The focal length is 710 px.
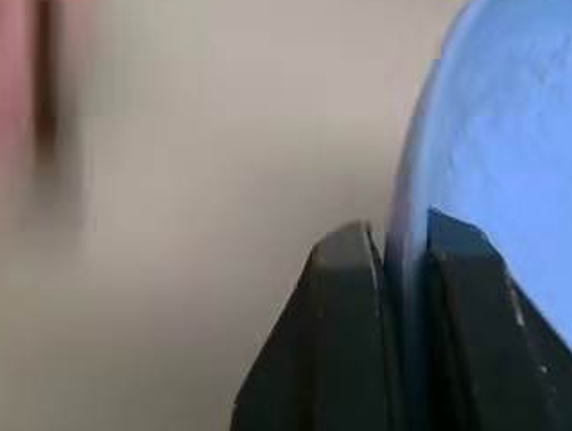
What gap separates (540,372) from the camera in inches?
2.57

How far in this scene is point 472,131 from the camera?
0.127m

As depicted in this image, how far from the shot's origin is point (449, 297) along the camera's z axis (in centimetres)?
7.2

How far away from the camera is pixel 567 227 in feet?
0.445

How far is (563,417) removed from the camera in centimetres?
6.3

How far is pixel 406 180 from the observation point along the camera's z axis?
91 mm

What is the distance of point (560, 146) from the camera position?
0.141 meters

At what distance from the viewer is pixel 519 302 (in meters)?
0.072

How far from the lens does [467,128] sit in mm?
127

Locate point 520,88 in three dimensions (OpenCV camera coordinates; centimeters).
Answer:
(4.7, -2.5, 13.9)

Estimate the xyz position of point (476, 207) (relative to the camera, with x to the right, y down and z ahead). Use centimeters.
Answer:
(3.3, -0.1, 12.2)

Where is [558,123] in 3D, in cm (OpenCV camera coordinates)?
(5.6, -1.9, 14.3)
